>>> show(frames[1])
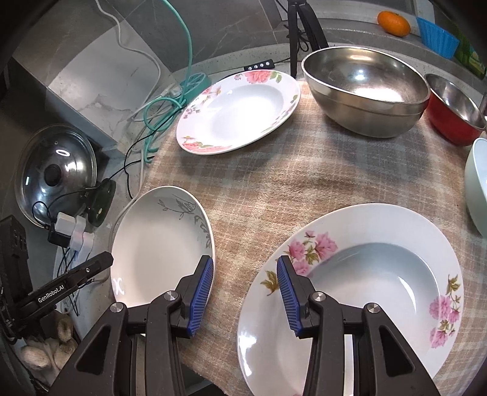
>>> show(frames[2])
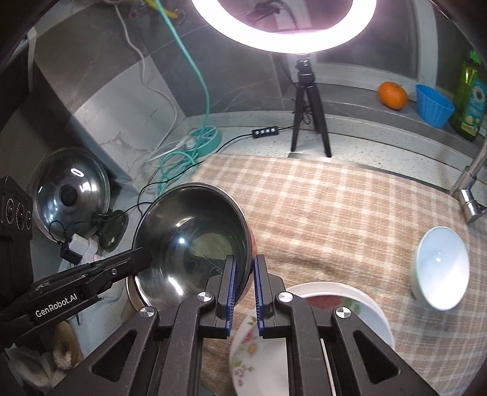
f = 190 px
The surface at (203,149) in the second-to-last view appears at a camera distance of 0.208 m.
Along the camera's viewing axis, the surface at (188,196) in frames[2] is 0.155 m out.
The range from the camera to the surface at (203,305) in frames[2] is 0.072 m.
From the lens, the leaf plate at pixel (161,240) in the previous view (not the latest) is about 0.222 m away.
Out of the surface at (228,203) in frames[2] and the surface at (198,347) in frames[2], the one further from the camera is the surface at (228,203) in frames[2].
